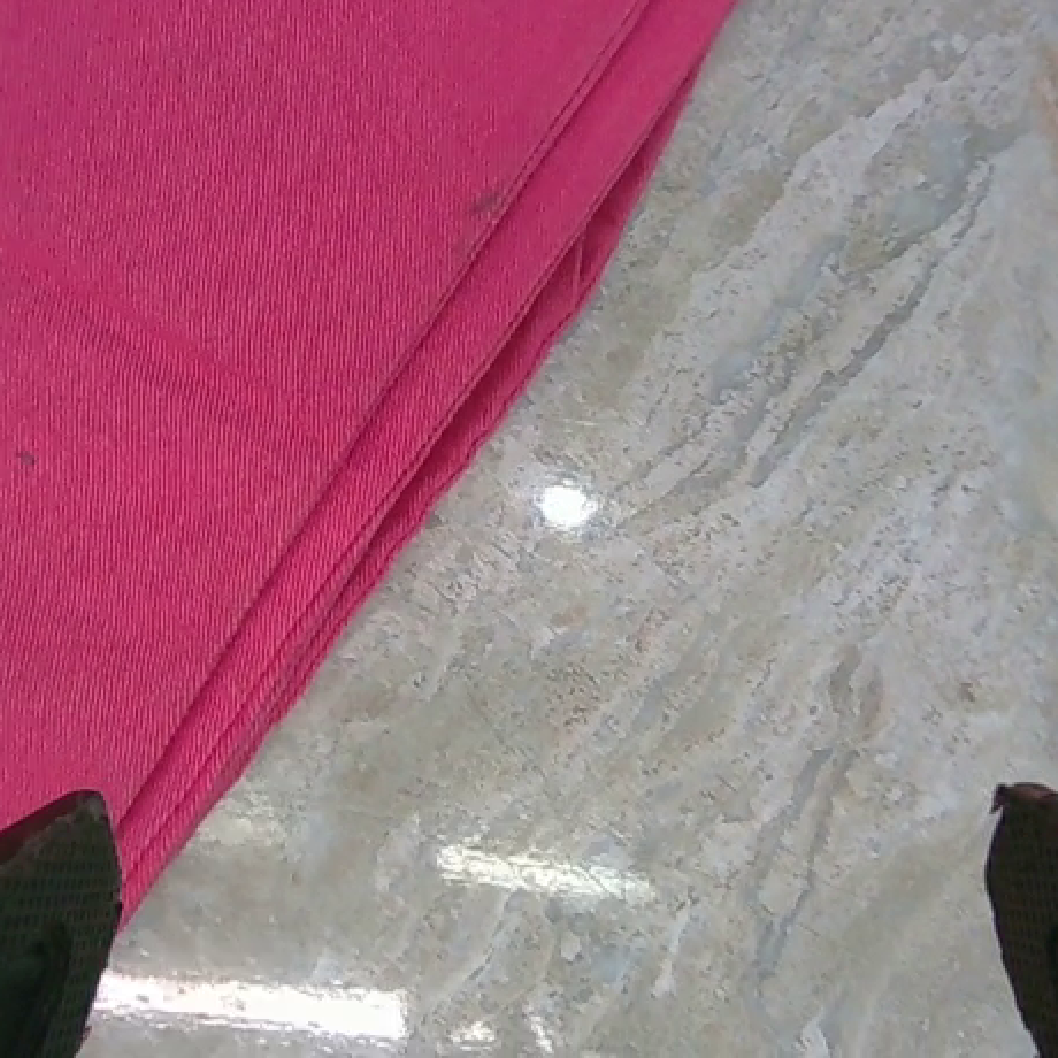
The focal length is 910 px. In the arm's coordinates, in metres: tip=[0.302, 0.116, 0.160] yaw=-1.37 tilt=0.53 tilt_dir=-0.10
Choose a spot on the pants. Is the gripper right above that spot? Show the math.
Pants: pixel (136, 300)
Going straight down, the gripper lands at: (449, 668)
Error right in the picture: about -0.079 m
Error up in the picture: about 0.096 m
Picture right, in the arm's axes = (cos(yaw), sin(yaw)) = (cos(-1.37), sin(-1.37)) = (0.199, -0.980)
Picture up, in the arm's axes = (-sin(yaw), cos(yaw)) = (0.980, 0.199)
Move = error right * picture right + error up * picture up = -0.079 * (0.199, -0.980) + 0.096 * (0.980, 0.199) = (0.078, 0.097) m
New position = tip + move = (0.302, 0.116) + (0.078, 0.097) = (0.380, 0.213) m
Distance to move = sqrt(0.078^2 + 0.097^2) = 0.124 m
Lined up (within 0.02 m)? 0.124 >= 0.02, so no
